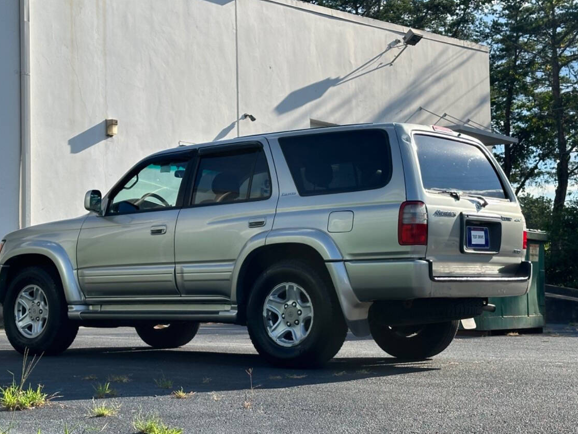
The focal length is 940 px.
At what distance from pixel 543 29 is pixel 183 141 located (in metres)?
22.5

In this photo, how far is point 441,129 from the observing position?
8051 millimetres

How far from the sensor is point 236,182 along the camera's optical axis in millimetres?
8336

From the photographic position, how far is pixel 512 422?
17.2 feet

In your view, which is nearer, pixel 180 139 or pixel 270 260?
pixel 270 260

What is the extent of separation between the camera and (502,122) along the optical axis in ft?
129

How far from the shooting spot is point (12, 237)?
9619mm

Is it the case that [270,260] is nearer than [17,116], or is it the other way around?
[270,260]

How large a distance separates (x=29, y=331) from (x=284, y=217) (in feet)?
10.5

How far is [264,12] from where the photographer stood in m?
20.8

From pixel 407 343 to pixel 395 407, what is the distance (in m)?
3.04

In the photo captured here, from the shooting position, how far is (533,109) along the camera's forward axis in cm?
3856

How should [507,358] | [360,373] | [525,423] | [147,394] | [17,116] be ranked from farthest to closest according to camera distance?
[17,116] → [507,358] → [360,373] → [147,394] → [525,423]

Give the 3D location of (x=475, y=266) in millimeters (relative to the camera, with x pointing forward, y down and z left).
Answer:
(7555, 401, -1497)

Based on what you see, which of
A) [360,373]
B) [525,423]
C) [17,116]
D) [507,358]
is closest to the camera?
[525,423]

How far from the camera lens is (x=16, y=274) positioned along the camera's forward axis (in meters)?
9.67

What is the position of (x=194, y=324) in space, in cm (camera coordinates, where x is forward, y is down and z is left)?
(1040, 119, 105)

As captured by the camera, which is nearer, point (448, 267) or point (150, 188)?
point (448, 267)

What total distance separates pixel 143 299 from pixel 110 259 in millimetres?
560

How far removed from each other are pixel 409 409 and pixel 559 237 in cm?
1590

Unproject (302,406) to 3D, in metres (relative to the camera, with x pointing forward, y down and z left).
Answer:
(5.79, 1.17, -0.08)

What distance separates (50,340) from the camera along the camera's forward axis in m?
9.03

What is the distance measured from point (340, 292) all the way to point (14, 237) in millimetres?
3962
